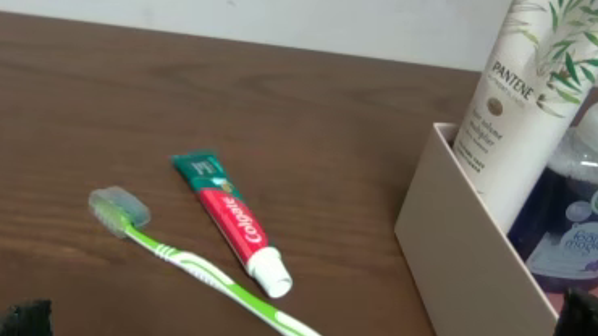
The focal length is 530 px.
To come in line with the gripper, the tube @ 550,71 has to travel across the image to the left.
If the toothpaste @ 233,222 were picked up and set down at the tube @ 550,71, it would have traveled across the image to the right.
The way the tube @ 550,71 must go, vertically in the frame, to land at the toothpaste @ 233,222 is down.
